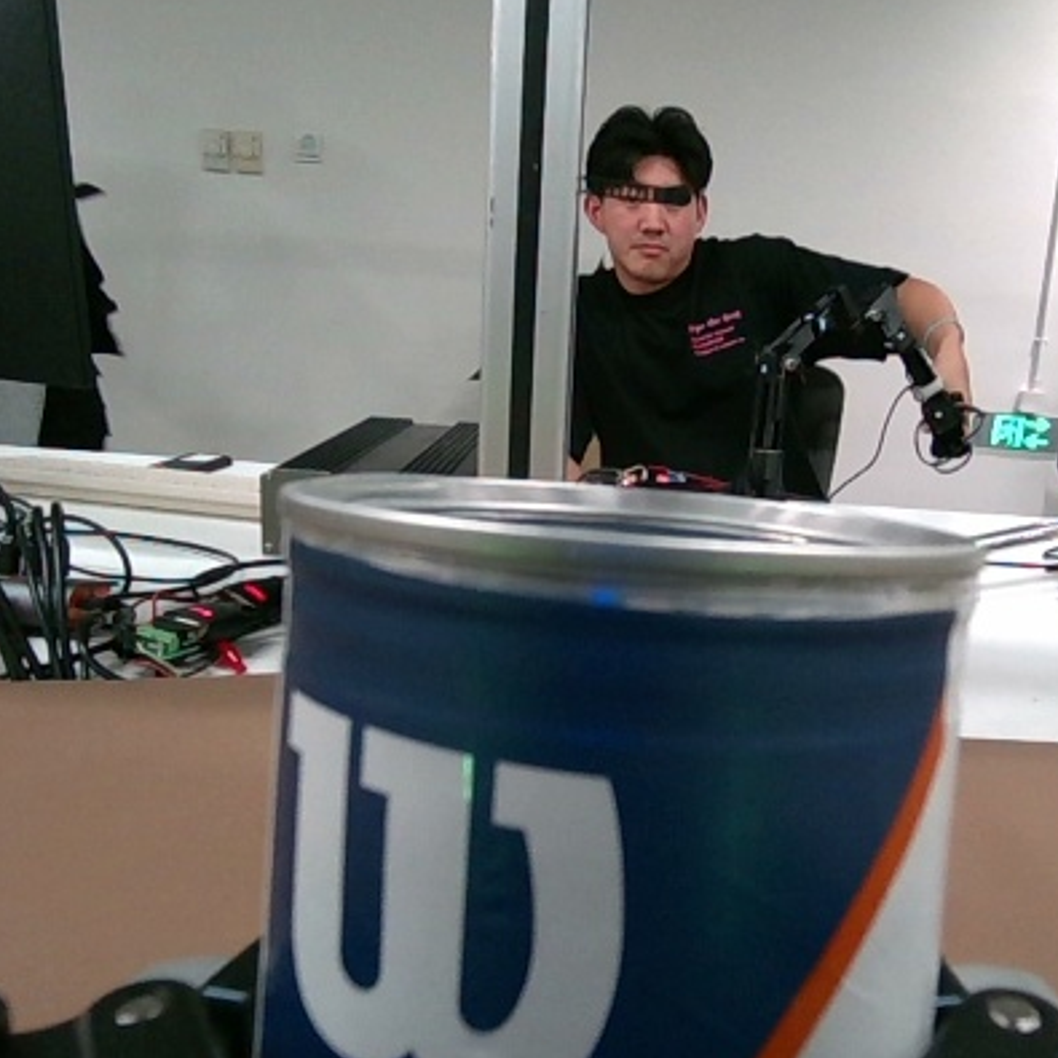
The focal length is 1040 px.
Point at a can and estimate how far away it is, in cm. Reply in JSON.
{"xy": [620, 751], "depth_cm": 8.6}
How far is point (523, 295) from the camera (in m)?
0.468
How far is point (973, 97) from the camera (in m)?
2.980
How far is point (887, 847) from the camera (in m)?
0.096
